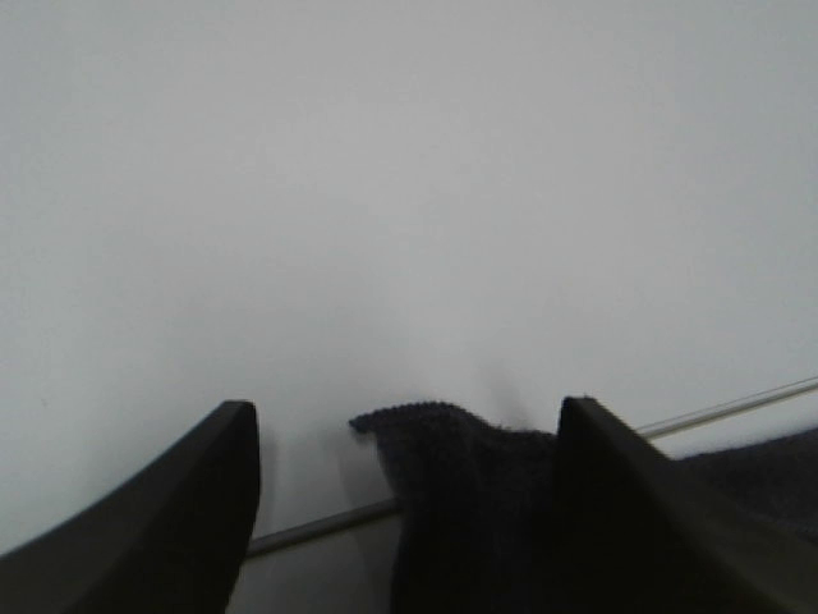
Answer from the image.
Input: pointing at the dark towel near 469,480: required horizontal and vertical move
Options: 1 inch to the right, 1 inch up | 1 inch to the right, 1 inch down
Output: 1 inch to the right, 1 inch down
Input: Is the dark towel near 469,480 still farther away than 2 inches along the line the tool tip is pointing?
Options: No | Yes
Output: No
